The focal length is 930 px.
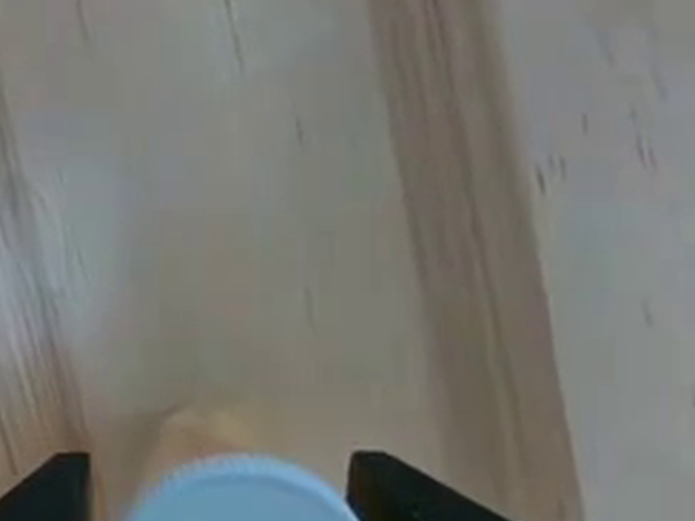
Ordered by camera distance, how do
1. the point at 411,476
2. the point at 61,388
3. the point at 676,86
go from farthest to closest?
the point at 676,86 → the point at 61,388 → the point at 411,476

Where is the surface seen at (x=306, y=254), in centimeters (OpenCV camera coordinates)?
(-0.7, -0.1, 14.4)

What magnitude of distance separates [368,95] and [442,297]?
0.108 feet

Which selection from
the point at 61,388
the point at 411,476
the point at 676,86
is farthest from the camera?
the point at 676,86

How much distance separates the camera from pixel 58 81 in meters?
0.138

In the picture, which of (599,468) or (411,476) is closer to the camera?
(411,476)

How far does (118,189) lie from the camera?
13.9cm

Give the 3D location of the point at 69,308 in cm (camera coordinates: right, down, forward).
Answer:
(-4.2, 0.7, 13.7)

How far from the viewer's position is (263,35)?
0.145 metres

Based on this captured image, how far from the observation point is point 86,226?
13.8 centimetres

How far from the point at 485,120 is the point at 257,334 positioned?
0.048 m

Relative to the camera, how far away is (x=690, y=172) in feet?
0.514

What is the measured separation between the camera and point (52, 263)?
0.137 m

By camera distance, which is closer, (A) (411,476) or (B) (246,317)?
(A) (411,476)

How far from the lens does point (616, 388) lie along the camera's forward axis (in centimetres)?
15.3

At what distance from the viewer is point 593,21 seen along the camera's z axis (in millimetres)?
155

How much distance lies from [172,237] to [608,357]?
0.229ft

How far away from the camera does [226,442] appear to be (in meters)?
0.139

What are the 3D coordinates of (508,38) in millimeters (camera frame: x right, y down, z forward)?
(23, -33, 152)

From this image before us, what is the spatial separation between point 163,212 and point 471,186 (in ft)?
0.155

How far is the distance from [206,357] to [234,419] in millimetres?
11

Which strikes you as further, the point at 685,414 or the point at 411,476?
the point at 685,414
